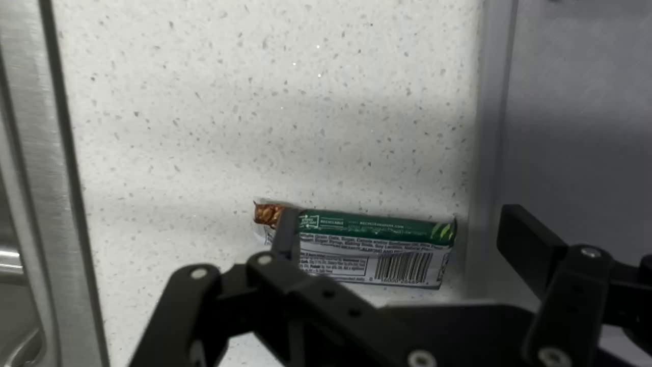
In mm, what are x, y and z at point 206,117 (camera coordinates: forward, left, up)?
(210, 70, 35)

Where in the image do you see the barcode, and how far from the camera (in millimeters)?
(403, 268), 227 millimeters

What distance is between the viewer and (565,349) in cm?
7.0

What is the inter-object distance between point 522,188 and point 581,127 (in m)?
0.045

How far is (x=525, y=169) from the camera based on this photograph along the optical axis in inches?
8.63

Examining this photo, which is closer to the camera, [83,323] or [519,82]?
[519,82]

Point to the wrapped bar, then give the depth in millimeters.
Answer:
(357, 244), 221 millimeters

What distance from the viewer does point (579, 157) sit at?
21.6 cm

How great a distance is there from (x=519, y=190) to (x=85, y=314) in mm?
309

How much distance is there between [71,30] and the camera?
0.626 feet

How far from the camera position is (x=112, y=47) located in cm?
19.4

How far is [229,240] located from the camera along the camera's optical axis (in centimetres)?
24.5

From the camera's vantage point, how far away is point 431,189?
229mm

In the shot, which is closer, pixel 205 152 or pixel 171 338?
pixel 171 338

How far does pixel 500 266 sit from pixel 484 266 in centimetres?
1.2

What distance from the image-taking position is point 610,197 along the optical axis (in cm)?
22.7

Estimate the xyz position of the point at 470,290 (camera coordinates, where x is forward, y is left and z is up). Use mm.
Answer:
(241, -91, -72)

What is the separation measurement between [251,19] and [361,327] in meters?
0.164

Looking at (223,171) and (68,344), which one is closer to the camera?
(223,171)
